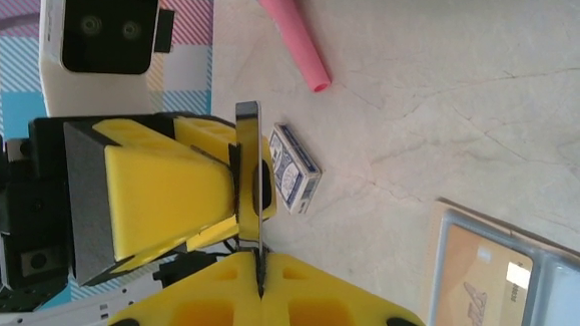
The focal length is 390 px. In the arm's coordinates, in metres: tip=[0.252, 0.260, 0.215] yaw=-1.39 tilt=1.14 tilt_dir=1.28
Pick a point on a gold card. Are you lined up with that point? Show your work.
Gold card: pixel (485, 276)
Going straight down, the gripper lands: right of the image
Error right in the image ~ -0.073 m
Error up in the image ~ -0.067 m
Image right, in the arm's axes = (cos(yaw), sin(yaw)) = (cos(-1.39), sin(-1.39)) = (0.180, -0.984)
Image up, in the arm's axes = (-sin(yaw), cos(yaw)) = (0.984, 0.180)
Move = error right * image right + error up * image up = -0.073 * (0.180, -0.984) + (-0.067) * (0.984, 0.180) = (-0.079, 0.060) m
Target = tip + move = (0.252, 0.260) + (-0.079, 0.060) = (0.173, 0.320) m
Length of the move = sqrt((-0.079)**2 + 0.060**2) = 0.099 m
Lined up (within 0.02 m)? 0.099 >= 0.02, so no
